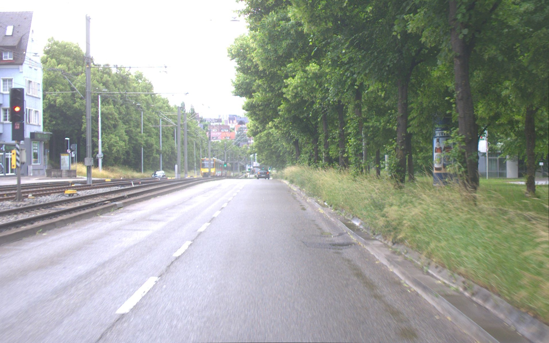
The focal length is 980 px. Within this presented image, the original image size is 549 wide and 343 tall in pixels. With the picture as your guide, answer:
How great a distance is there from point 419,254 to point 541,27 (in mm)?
11711

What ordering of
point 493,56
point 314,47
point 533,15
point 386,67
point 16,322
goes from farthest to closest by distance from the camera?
point 314,47 > point 386,67 > point 533,15 > point 493,56 > point 16,322

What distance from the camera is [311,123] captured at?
2597 inches

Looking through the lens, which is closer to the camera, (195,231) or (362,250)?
(362,250)

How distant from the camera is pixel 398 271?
541 inches

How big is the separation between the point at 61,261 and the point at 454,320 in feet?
23.7

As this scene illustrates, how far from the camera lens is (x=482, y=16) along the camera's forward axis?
16249mm

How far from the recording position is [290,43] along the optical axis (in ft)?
94.7

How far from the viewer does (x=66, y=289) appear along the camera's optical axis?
11679mm

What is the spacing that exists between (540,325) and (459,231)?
477cm

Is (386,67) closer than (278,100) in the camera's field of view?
Yes

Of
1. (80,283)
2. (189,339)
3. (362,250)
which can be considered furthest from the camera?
(362,250)

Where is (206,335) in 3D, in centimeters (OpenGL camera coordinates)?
(-60, -150, -887)

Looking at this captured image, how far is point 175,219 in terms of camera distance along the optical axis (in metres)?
25.8

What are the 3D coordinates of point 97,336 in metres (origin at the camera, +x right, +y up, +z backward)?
(-1.55, -1.48, -8.66)

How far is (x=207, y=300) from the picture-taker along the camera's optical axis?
10.9 metres

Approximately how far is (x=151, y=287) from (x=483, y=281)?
411 cm

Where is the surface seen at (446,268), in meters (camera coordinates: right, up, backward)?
(2.16, -1.25, -12.21)

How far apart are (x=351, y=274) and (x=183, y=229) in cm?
908

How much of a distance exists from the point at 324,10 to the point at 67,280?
32.7 feet

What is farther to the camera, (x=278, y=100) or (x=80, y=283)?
(x=278, y=100)

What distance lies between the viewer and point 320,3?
20.1m

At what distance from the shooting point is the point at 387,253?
15680 millimetres
